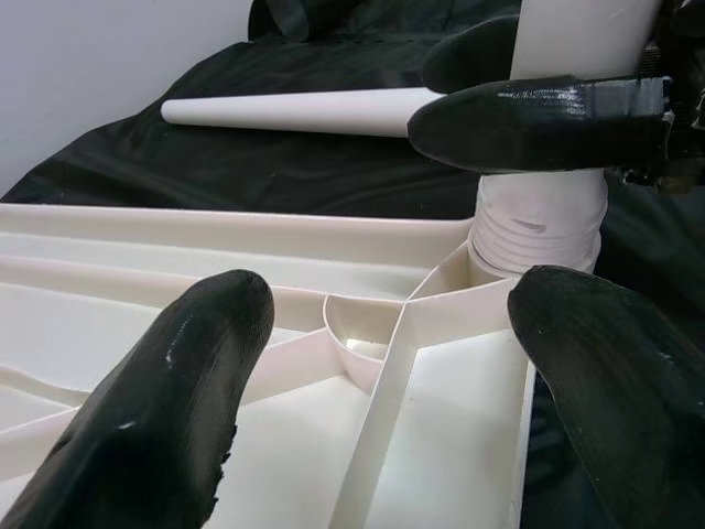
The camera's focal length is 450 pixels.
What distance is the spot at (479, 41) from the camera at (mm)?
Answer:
Around 165 mm
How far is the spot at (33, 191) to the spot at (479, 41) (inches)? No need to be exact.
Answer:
Around 18 in
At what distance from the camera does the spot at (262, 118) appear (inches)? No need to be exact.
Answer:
Around 16 in
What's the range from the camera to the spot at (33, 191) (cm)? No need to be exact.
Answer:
Around 44 cm
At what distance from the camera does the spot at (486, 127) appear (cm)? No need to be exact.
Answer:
Around 13 cm
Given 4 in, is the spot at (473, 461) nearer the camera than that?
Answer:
No
